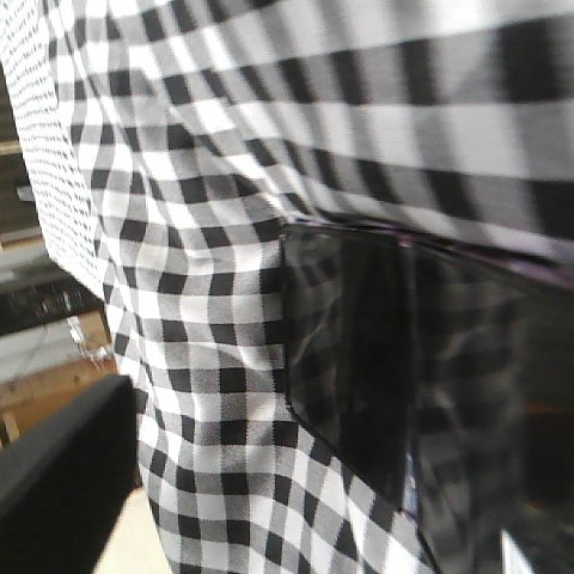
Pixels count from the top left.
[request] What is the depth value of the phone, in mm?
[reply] ~109 mm.
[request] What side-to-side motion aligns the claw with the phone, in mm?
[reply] 31 mm to the right.
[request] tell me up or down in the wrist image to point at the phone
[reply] Up.
